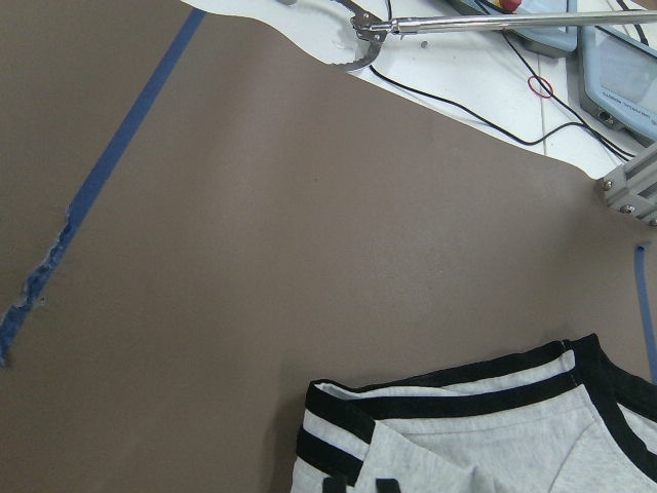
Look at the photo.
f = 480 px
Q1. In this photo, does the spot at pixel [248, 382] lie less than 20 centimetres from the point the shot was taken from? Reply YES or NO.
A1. NO.

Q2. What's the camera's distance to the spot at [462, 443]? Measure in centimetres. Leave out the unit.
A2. 26.9

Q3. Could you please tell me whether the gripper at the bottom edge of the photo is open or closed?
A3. It looks slightly open.

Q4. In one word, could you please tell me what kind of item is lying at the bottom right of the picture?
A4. Shirt

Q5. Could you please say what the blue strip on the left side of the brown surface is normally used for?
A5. It looks like adhesive tape, which is normally used for marking or masking surfaces.

